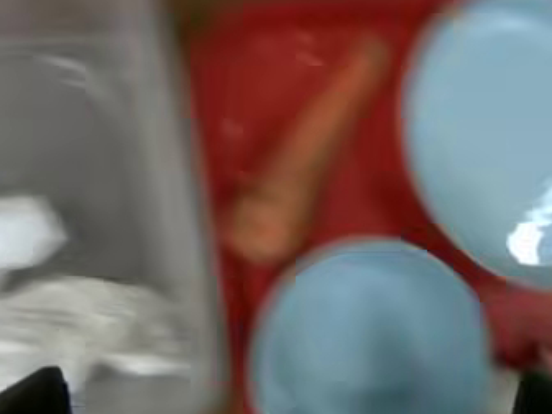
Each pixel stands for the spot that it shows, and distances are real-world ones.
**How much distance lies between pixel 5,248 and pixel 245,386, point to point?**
5.4 inches

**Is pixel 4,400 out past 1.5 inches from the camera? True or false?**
true

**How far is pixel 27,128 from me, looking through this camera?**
10.6 inches

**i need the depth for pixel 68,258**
10.5 inches

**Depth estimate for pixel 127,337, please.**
9.3 inches

